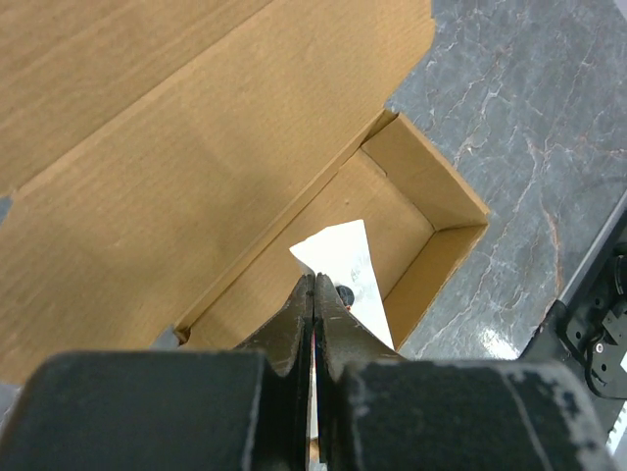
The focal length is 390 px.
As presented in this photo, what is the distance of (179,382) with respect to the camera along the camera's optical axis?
0.032m

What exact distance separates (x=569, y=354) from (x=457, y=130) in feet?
0.717

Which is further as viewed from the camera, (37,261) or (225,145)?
(225,145)

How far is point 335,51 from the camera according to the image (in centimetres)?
18.1

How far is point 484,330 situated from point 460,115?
17.9 centimetres

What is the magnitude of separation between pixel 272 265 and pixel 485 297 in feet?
0.581

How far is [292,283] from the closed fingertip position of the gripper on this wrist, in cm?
10.4

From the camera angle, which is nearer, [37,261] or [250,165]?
[37,261]

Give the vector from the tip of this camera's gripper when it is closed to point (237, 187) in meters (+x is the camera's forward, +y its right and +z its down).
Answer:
(0.022, -0.034, -0.041)

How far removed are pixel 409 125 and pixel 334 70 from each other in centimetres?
7.1

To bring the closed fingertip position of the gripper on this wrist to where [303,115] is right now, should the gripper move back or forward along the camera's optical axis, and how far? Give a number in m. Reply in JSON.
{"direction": "forward", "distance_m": 0.034}

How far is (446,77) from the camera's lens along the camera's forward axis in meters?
0.326

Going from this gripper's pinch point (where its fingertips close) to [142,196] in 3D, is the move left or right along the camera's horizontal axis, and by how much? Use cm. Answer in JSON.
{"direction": "left", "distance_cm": 6.2}

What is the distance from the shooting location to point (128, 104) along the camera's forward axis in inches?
4.86

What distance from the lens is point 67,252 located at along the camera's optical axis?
0.407 feet

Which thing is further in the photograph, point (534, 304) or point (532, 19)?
point (532, 19)

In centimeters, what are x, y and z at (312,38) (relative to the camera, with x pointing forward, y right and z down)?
(16.8, -0.3, -8.7)

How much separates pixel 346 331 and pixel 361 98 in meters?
0.157

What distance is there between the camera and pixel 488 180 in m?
0.327

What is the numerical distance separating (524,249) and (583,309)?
75 millimetres

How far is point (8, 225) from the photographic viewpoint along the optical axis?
109 mm

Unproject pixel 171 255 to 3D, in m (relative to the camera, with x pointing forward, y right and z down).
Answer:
(0.159, -0.061, 0.008)

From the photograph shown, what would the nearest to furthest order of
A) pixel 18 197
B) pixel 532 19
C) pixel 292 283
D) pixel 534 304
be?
pixel 18 197 < pixel 292 283 < pixel 534 304 < pixel 532 19

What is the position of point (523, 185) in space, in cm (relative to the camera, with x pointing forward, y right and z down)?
(34.1, 18.2, -4.5)

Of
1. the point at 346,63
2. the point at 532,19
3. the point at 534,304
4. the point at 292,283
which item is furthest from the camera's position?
the point at 532,19

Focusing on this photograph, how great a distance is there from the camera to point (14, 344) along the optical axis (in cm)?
11.7

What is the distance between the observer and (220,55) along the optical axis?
139 millimetres
